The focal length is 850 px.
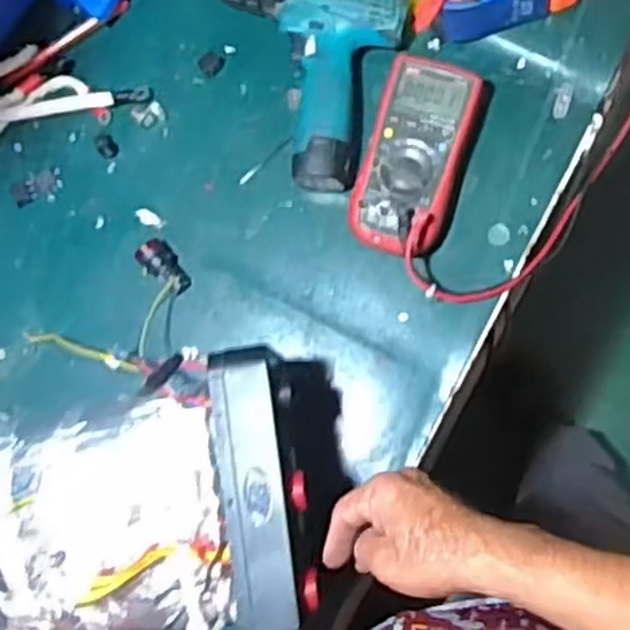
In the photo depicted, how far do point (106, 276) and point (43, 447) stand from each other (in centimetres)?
19.2

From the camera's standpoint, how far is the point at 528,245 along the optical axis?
29.98 inches

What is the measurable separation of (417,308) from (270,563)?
274 millimetres

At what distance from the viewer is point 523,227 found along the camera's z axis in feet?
2.505

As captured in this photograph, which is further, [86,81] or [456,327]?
[86,81]

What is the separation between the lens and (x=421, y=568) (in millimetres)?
531

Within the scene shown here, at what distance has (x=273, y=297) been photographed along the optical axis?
31.23 inches

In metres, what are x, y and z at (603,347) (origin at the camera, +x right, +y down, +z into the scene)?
(0.485, 0.054, 1.393)

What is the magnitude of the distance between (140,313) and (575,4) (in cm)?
49.9

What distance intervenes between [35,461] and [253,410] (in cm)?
19.1

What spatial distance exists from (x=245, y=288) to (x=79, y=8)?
31.5 cm

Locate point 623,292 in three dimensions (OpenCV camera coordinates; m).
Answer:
(0.518, -0.038, 1.390)

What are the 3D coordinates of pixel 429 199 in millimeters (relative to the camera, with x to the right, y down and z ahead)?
(101, -101, 740)

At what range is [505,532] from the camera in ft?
1.705

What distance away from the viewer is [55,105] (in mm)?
847

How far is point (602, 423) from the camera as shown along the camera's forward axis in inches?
55.06

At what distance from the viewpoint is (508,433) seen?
1354 mm

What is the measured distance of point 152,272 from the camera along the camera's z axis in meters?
0.790

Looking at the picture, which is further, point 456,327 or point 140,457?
point 456,327

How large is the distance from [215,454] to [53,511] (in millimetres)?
147

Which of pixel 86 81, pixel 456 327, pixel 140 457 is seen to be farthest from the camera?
pixel 86 81

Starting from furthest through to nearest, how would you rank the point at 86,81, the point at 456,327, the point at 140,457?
the point at 86,81 > the point at 456,327 > the point at 140,457
